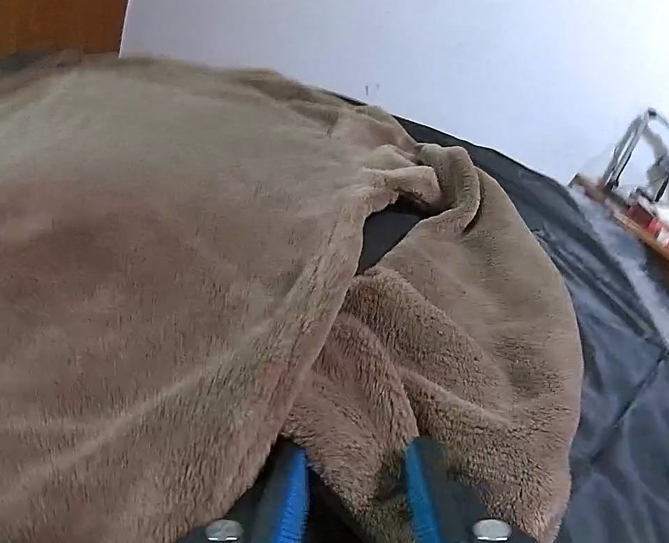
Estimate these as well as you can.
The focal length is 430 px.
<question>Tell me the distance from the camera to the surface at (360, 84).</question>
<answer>1645 mm</answer>
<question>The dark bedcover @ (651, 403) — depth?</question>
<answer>192 mm</answer>
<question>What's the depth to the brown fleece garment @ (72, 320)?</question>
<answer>123 mm</answer>
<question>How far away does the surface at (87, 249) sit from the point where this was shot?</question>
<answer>153 mm</answer>
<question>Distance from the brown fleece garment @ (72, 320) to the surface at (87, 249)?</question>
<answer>42 mm</answer>
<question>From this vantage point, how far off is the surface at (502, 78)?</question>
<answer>1583 mm</answer>
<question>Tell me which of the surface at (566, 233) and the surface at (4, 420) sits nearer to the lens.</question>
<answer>The surface at (4, 420)</answer>
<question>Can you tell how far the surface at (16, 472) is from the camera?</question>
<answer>76 mm</answer>
